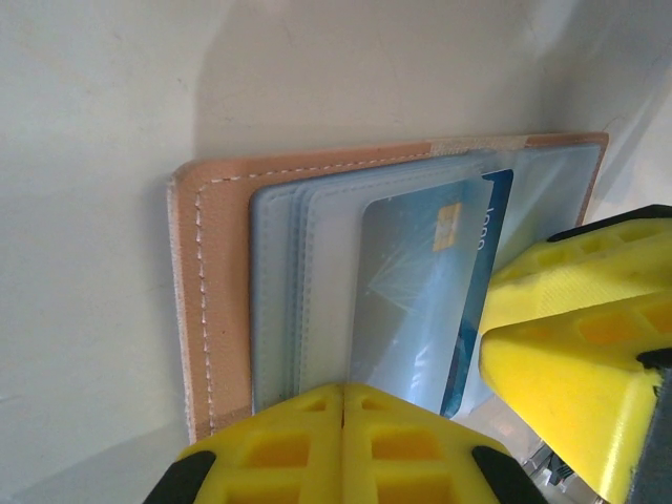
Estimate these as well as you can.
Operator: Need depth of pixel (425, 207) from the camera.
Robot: 0.090 meters
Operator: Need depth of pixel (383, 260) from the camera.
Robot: 0.088 meters
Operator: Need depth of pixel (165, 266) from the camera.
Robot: 0.066 meters
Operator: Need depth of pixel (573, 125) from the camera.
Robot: 0.142 meters
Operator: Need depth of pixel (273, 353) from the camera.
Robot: 0.078 meters
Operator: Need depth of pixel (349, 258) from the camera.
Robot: 0.079 meters
